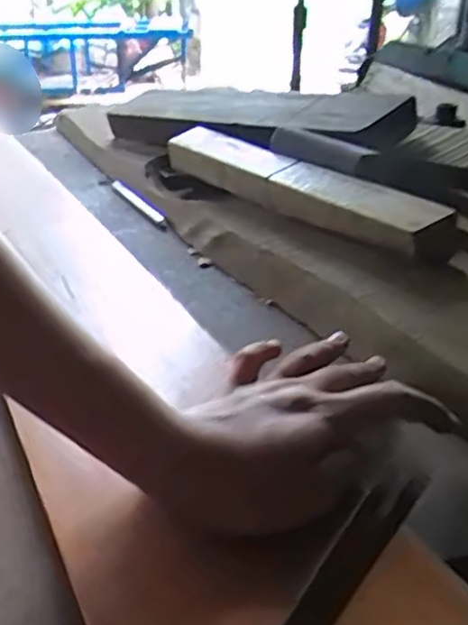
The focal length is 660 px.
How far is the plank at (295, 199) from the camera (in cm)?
54.5
